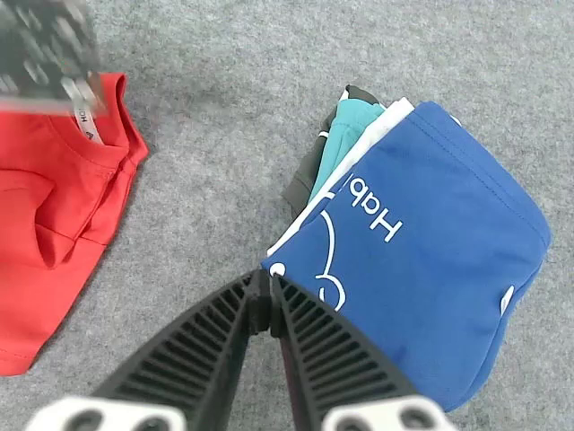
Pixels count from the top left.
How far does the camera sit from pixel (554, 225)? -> 40.6 centimetres
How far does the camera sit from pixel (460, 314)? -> 26.2 centimetres
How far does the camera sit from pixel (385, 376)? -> 8.5 centimetres
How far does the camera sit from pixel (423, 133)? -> 28.8 centimetres
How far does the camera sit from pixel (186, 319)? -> 10.1 centimetres
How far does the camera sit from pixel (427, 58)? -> 39.4 centimetres
